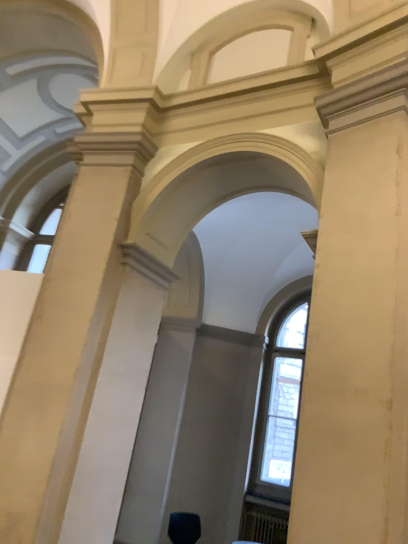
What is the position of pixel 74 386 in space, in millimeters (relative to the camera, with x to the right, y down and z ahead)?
(-1046, 931, 3648)

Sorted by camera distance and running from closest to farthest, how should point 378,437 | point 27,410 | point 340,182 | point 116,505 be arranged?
point 378,437, point 340,182, point 27,410, point 116,505

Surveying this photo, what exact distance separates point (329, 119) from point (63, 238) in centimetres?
250

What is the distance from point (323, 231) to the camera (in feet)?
10.1

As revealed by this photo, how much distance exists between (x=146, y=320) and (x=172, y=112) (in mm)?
2055

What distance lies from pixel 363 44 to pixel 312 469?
2.97 meters

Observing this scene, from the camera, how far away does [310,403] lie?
2.68m

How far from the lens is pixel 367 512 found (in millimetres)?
2277

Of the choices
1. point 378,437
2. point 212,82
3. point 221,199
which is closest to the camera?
point 378,437

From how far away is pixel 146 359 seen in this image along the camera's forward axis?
4461 mm

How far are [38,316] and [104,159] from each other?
1.60m

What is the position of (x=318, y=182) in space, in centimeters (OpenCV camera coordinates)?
(85, -66, 340)

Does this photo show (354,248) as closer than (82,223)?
Yes

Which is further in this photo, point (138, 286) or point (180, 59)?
point (180, 59)

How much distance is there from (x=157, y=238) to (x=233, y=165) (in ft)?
3.38

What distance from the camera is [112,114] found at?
4539mm

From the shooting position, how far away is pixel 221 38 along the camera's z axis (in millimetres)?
4535

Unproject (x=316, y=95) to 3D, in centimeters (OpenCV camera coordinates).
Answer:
(87, -136, 354)

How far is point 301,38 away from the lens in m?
4.07

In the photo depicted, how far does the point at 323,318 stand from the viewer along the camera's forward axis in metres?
2.85

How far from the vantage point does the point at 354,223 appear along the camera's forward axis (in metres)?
2.92

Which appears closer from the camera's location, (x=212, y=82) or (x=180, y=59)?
(x=212, y=82)

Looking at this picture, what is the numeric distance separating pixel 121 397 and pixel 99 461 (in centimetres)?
54
